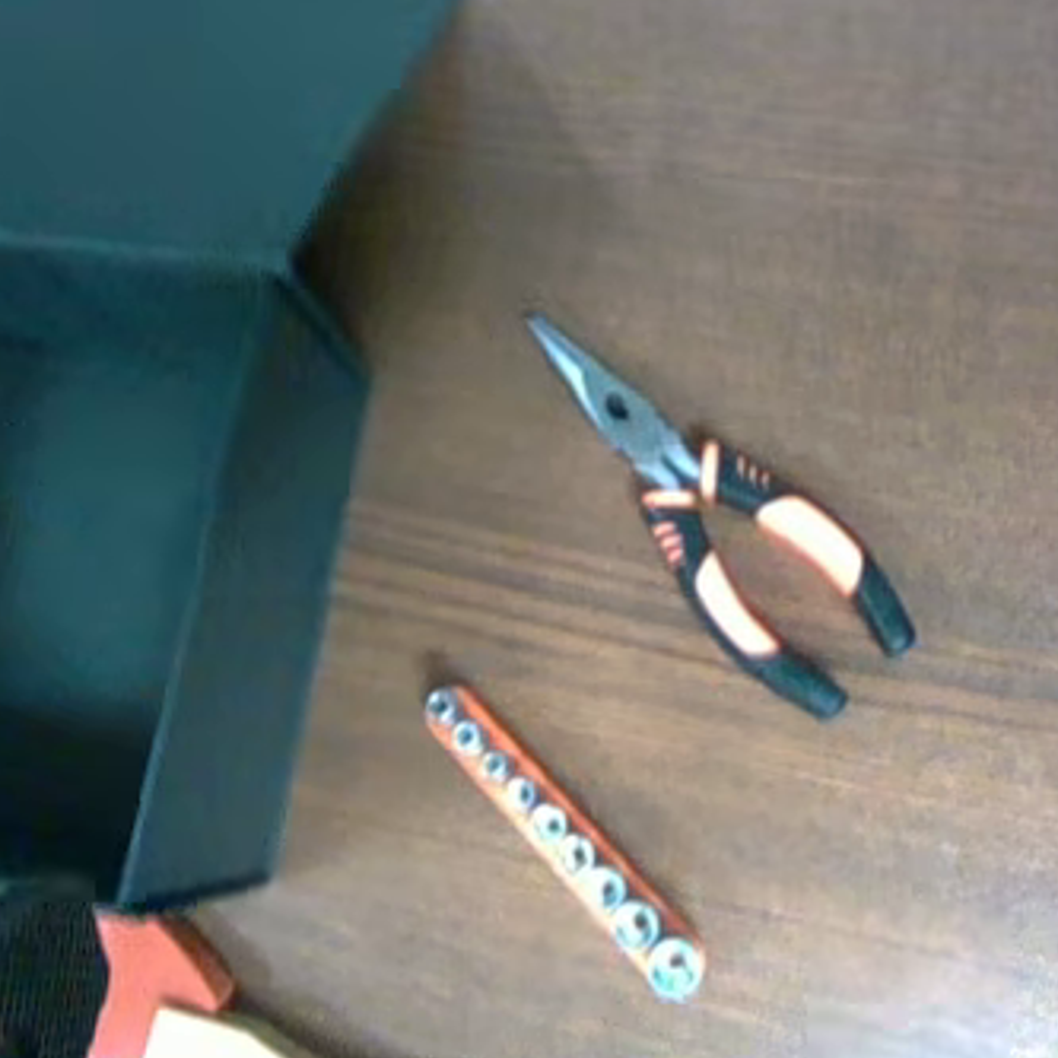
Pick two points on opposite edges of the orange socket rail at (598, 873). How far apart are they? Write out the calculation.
True span ≈ 12.2 cm
Edges: (437, 687), (697, 987)
Apparent span = √((697 − 437)² + (987 − 687)²) = 397 px
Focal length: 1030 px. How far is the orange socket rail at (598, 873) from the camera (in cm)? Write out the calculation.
Depth = focal length × true span / apparent span = 1030 × 12.2 / 397 = 31.7 cm
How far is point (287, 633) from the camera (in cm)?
33.4
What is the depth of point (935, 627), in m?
0.334
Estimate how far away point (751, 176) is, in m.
0.373
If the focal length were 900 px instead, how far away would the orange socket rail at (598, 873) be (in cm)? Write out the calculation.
Depth = focal length × true span / apparent span = 900 × 12.2 / 397 = 27.7 cm
